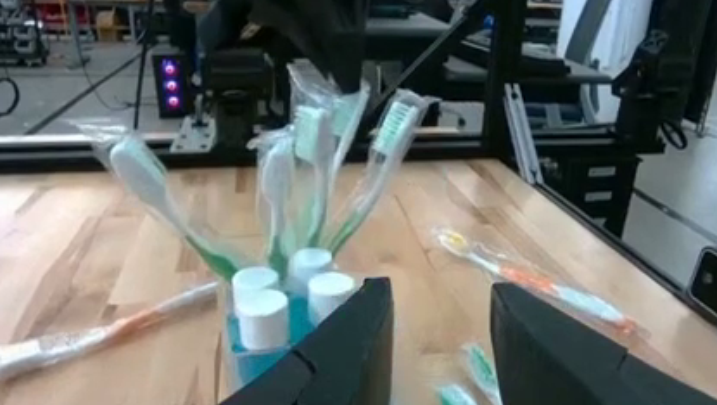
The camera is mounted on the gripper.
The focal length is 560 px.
Of the two, the spot at pixel (552, 364) and the spot at pixel (410, 217), which is closest to the camera?

the spot at pixel (552, 364)

Measure the straight-line distance from the spot at pixel (474, 369) to the spot at pixel (422, 364). A rough figure will do. Write numbers in words.

twenty-seven millimetres

depth of the spot at pixel (166, 269)
A rough figure will do. Write numbers in words.

three hundred sixty-seven millimetres

From this vantage point, how far off is the spot at pixel (161, 353)? A rough figure will do. Write numbers in words.

three hundred two millimetres

What's the depth of the spot at pixel (50, 353) in this frame? A rough figure will do. Write numbers in words.

two hundred ninety-seven millimetres

depth from camera for the spot at pixel (422, 364)
A rough figure will do. Write numbers in words.

two hundred ninety-four millimetres

How much distance lies between the spot at pixel (50, 353) and the spot at pixel (552, 364), point to point? A rough figure will do. Write numbers in words.

two hundred ninety-six millimetres

